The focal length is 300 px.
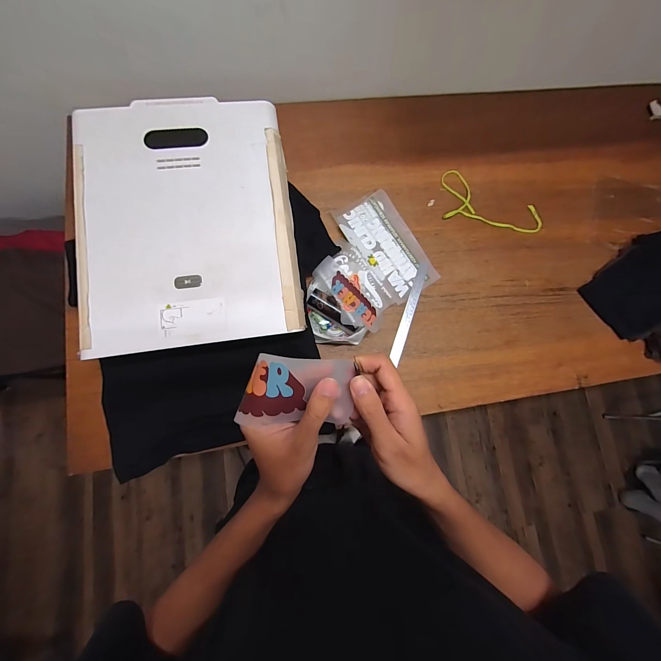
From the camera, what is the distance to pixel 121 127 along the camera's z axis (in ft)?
1.953

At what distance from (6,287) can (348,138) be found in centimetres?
110.2

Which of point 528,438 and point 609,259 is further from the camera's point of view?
point 528,438

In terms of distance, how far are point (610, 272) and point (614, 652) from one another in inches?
45.90

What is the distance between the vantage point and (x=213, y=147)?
610 millimetres

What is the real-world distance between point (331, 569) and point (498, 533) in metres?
0.253

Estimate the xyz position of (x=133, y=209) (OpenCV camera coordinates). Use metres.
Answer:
(-0.376, -0.231, 0.571)

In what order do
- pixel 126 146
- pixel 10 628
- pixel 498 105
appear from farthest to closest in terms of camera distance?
pixel 10 628 → pixel 498 105 → pixel 126 146

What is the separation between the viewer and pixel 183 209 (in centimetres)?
58.9

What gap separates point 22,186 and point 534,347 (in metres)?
2.022

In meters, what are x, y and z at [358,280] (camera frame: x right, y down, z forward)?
(0.067, -0.121, 0.714)

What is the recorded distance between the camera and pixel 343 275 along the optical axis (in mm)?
702

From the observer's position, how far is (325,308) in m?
0.695

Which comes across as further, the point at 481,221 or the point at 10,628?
the point at 10,628

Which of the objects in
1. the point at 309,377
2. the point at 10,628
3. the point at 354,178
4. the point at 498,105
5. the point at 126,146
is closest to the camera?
the point at 309,377

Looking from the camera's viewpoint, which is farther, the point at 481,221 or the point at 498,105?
the point at 498,105

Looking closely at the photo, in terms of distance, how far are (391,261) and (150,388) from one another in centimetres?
64.6

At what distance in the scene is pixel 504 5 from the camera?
32.41 inches

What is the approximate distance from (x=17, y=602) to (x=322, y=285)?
5.978 ft

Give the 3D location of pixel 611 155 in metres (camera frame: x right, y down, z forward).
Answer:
(0.882, -0.548, 0.936)

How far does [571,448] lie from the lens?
1556 millimetres

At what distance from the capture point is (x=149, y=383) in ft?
2.127

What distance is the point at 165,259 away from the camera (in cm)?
56.9
